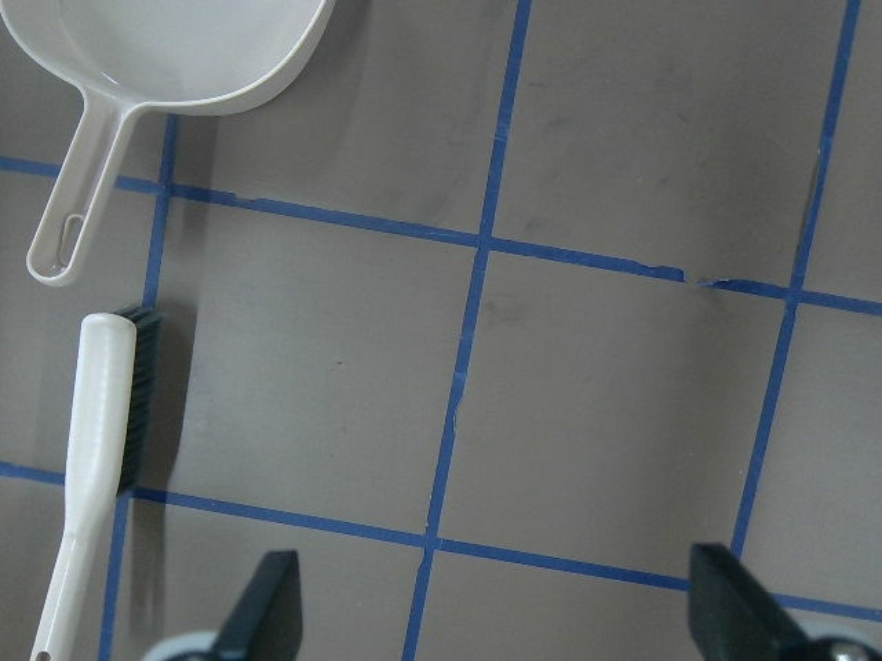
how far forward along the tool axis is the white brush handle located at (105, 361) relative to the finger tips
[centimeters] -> Still 28.1cm.
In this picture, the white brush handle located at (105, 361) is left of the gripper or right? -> I'm going with left.
